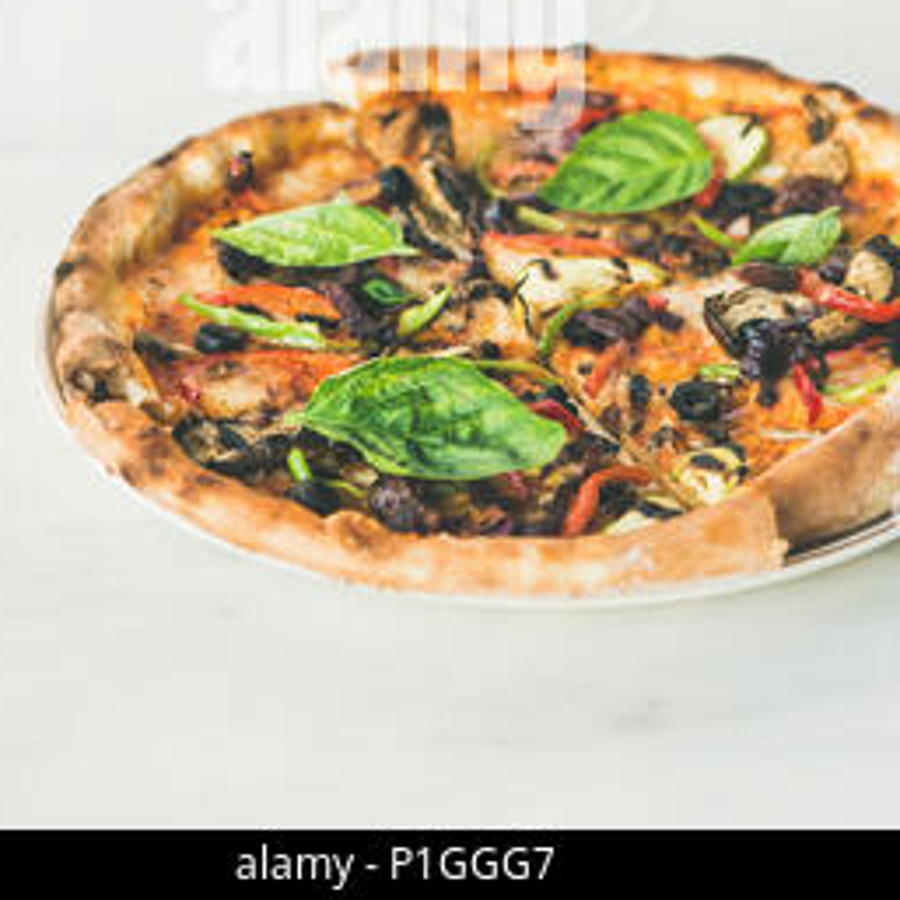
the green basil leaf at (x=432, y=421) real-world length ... 2.7 inches.
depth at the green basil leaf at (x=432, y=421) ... 35.4 inches.
